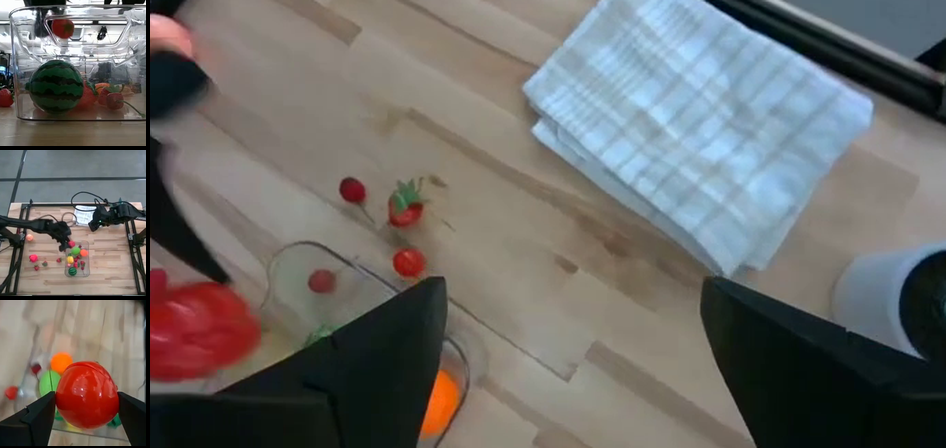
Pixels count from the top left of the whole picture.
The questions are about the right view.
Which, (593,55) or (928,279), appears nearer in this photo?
(928,279)

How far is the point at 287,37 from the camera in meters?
0.464

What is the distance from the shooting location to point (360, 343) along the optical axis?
7.0 centimetres

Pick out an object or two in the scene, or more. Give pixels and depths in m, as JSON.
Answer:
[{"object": "white pot", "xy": [890, 297], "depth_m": 0.300}, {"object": "white folded cloth", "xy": [698, 112], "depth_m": 0.385}]

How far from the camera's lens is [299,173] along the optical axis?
0.434 metres

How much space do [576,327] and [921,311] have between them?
0.243m

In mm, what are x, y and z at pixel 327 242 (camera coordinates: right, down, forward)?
(-208, 17, 419)

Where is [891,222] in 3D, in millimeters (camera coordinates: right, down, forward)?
(290, -2, 375)

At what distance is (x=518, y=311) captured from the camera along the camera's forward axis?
0.392m

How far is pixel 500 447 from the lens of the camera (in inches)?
14.70

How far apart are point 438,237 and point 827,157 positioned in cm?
33.6

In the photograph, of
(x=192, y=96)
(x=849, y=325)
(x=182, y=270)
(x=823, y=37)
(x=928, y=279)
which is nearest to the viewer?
(x=192, y=96)

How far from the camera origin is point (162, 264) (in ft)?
1.416

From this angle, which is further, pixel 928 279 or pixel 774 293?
pixel 774 293

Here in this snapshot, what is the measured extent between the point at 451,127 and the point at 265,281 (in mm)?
230

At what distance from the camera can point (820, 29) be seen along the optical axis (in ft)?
1.305

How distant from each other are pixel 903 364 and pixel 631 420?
1.096 feet

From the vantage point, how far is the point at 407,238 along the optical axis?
413 mm
